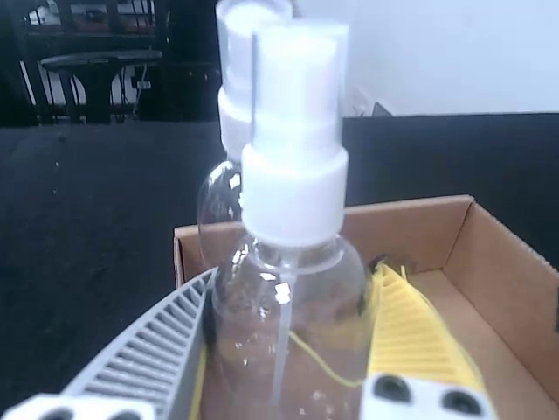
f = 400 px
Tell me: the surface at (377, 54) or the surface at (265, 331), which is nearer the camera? the surface at (265, 331)
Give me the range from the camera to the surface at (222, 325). about 9 centimeters
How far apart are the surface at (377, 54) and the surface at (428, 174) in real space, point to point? about 106 centimeters
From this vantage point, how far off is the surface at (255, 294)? about 9 centimeters
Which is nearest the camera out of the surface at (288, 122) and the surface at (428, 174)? the surface at (288, 122)
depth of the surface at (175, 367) about 9 centimeters
